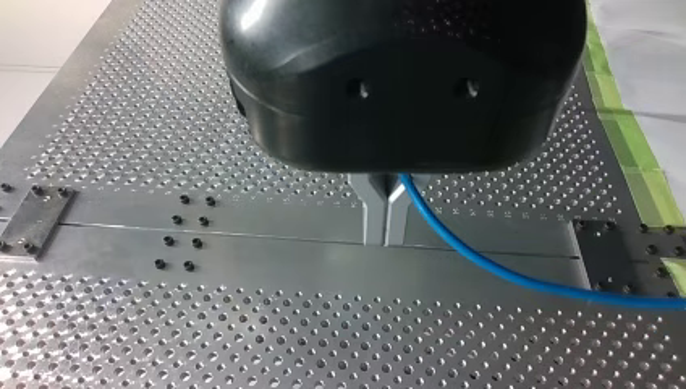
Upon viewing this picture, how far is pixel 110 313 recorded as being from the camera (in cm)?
47.9

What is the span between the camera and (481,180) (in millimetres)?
607

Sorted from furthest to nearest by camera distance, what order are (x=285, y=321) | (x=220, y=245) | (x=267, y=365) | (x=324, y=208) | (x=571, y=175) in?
(x=571, y=175), (x=324, y=208), (x=220, y=245), (x=285, y=321), (x=267, y=365)

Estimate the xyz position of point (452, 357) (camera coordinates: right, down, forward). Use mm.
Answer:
(96, 137, 458)

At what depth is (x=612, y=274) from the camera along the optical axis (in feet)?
1.701

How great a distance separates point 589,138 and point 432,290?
0.336 m

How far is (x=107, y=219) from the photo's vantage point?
0.554 meters

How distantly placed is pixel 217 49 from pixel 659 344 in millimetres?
703

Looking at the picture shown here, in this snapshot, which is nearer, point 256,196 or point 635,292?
point 635,292

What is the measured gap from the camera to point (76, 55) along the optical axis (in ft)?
2.485

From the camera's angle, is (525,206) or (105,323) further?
(525,206)

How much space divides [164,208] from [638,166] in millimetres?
587

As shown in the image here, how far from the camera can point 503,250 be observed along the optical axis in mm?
540

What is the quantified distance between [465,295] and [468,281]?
0.73 inches

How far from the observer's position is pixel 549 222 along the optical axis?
56.6cm

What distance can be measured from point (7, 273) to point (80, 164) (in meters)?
0.160

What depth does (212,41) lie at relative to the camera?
2.606ft

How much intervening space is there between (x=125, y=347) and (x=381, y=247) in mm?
270

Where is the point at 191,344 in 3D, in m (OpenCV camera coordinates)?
(-0.147, 0.126, 0.461)

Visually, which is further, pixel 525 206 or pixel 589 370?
pixel 525 206

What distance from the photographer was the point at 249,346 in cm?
46.3

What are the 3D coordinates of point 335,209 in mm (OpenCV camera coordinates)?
(-15, 0, 572)

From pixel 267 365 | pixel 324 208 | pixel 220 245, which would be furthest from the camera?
pixel 324 208
